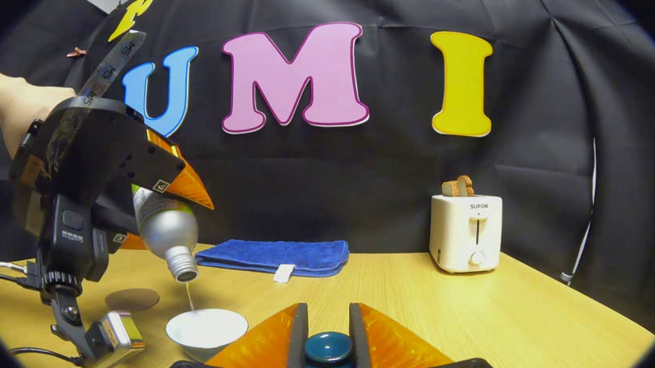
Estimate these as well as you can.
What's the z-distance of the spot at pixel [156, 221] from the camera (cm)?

roughly 21.2 cm

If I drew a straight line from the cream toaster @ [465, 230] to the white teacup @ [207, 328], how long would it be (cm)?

roughly 45.3 cm

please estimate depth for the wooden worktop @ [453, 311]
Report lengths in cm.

roughly 29.5 cm

